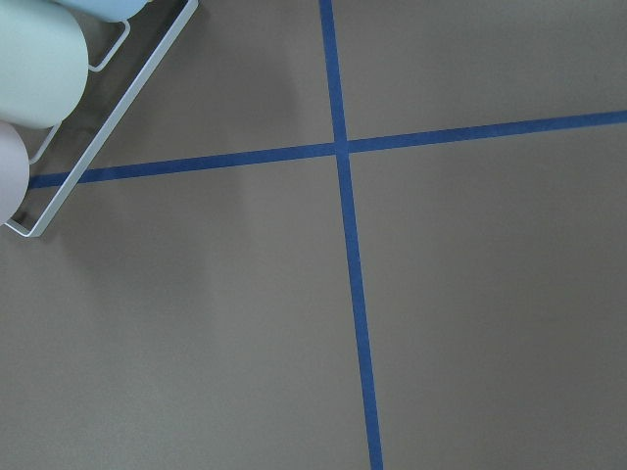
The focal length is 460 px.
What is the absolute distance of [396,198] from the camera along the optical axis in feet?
1.18

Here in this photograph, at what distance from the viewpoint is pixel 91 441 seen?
0.36 metres

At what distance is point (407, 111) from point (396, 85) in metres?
0.02

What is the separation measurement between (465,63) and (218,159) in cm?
20.8

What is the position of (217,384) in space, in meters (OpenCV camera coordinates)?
(-0.076, 0.116, 0.360)

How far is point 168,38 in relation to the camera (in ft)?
1.15

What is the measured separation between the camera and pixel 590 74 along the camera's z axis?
357 mm

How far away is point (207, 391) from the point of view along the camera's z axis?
0.36 m

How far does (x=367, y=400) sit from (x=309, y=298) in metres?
0.09

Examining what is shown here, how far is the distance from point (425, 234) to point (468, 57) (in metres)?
0.14

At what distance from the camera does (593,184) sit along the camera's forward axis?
35.8 cm

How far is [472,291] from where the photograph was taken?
14.13 inches

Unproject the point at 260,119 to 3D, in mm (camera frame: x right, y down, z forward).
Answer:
(-42, -92, 358)

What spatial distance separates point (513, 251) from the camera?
0.36m

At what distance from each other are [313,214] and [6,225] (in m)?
0.24

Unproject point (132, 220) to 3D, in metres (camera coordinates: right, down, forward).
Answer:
(-0.143, -0.013, 0.359)

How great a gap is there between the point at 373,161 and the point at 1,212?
0.25 m

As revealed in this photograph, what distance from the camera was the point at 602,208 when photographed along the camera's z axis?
14.08 inches
